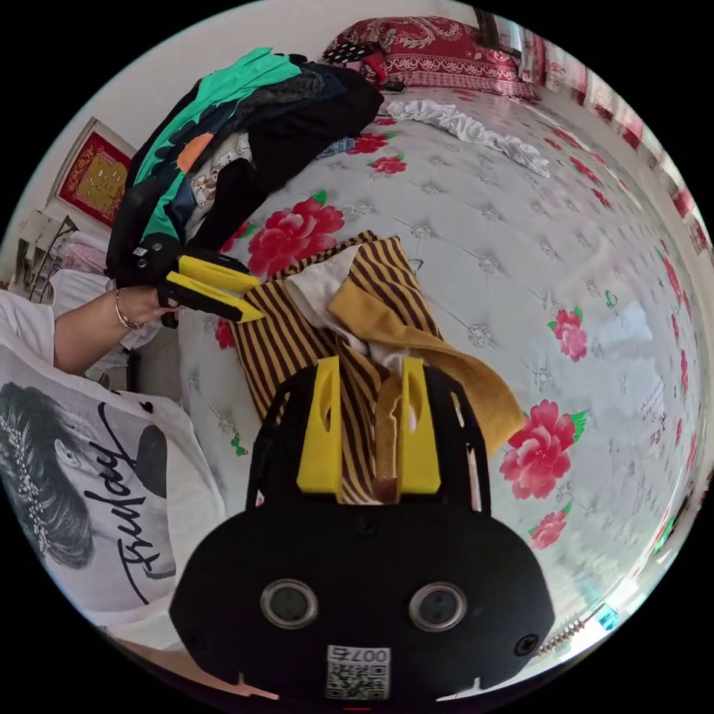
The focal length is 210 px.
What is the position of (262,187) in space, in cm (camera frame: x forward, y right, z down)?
(32.6, -21.1, -38.8)

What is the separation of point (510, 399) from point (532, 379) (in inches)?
4.69

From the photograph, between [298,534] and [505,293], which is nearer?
[298,534]

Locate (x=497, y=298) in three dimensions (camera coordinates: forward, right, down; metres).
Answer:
(0.242, 0.191, -0.093)

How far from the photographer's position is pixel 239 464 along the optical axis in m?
0.28

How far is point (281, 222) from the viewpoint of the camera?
33.4 cm

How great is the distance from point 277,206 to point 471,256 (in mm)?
391

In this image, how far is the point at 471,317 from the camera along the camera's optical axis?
0.809 feet

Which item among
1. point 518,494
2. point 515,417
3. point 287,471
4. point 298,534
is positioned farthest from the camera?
point 518,494

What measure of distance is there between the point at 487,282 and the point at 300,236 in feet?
1.02

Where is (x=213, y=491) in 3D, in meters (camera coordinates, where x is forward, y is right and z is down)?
(0.281, -0.262, 0.227)

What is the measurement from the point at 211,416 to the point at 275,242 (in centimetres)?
33.3

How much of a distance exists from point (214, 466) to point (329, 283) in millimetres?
359

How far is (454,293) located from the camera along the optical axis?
0.838 ft

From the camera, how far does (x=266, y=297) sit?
0.23 meters

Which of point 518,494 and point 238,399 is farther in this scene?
point 238,399

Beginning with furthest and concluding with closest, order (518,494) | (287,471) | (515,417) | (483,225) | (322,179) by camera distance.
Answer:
(322,179), (483,225), (518,494), (515,417), (287,471)

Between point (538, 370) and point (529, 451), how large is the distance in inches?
4.25

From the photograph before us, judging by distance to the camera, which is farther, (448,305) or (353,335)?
(448,305)

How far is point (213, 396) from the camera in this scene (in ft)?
1.01

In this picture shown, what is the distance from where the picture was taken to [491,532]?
0.128 feet

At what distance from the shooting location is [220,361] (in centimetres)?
31.4

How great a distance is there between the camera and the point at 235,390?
0.984 ft
